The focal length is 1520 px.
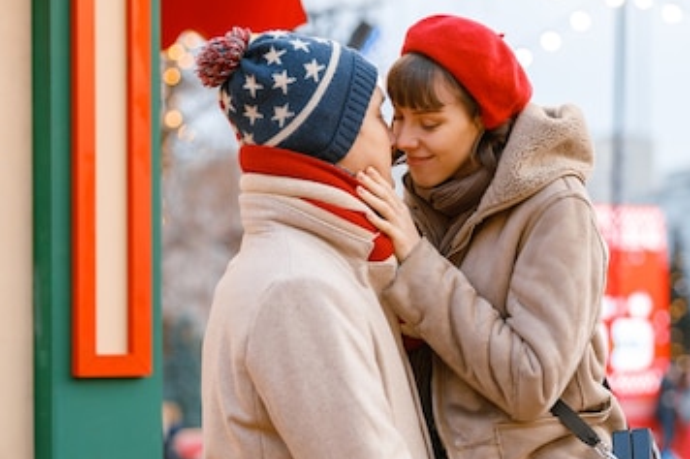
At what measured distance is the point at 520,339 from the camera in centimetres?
274

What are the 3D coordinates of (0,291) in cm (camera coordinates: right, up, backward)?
(-94, -17, -420)

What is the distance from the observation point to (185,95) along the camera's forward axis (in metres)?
13.1

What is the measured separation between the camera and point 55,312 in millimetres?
4228

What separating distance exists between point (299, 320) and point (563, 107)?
79 cm

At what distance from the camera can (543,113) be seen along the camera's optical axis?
2.94 metres

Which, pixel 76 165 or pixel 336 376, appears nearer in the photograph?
pixel 336 376

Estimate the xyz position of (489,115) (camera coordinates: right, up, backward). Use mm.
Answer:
(277, 220, -2926)

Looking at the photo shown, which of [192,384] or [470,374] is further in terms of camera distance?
[192,384]

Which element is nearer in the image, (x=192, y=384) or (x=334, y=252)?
(x=334, y=252)

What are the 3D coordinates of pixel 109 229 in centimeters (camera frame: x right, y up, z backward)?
(-67, 0, -434)

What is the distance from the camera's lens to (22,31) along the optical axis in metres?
4.28

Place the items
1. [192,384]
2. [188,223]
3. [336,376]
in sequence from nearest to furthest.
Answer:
[336,376]
[188,223]
[192,384]

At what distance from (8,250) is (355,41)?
135 centimetres

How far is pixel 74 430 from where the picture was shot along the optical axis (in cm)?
425

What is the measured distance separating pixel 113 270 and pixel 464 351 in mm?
1813

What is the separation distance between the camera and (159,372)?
174 inches

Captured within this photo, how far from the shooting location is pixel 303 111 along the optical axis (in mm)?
2644

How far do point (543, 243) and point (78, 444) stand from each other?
6.31 ft

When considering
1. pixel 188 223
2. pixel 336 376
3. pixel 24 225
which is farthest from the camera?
pixel 188 223

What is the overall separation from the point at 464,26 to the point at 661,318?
37.5ft

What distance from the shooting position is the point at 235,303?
258cm

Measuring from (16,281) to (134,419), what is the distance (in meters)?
0.52
